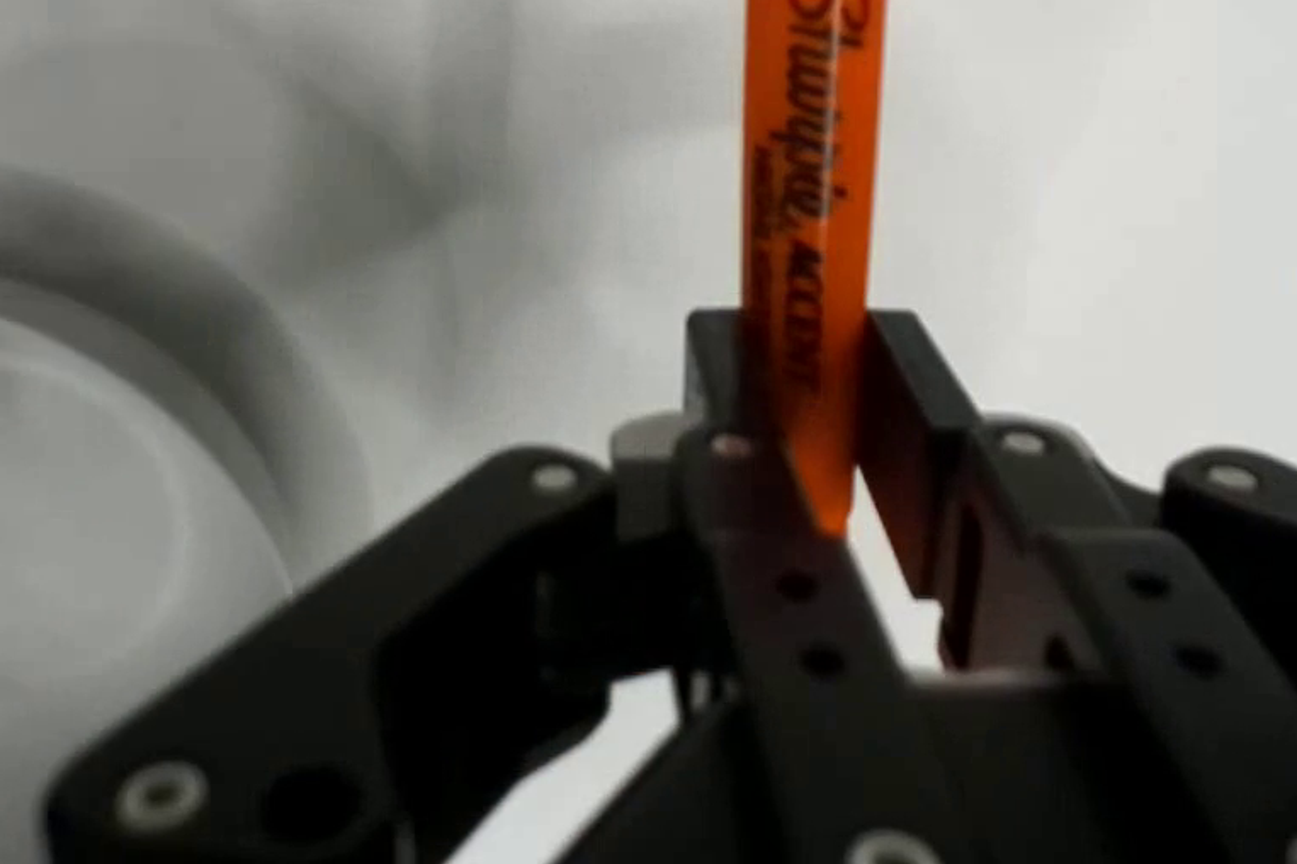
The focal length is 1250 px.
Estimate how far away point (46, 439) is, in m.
0.30
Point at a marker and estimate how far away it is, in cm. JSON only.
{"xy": [816, 34], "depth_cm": 14.4}
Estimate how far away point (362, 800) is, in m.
0.09
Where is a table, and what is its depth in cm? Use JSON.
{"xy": [1263, 68], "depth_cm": 30.7}
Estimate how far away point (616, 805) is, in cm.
8.5
